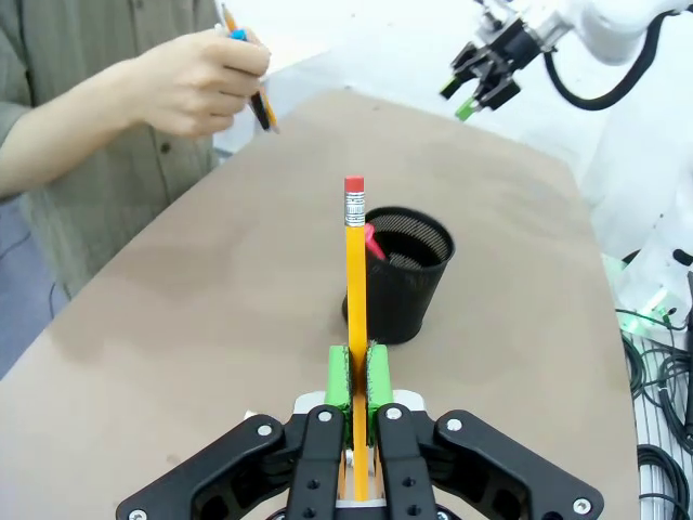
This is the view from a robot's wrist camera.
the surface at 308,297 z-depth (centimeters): 38.3
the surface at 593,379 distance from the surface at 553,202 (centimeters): 36.7
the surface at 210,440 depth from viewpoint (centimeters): 26.3
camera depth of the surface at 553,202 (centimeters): 61.6
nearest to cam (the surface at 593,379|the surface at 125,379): surface at 125,379
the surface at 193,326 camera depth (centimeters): 33.6
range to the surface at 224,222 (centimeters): 44.7
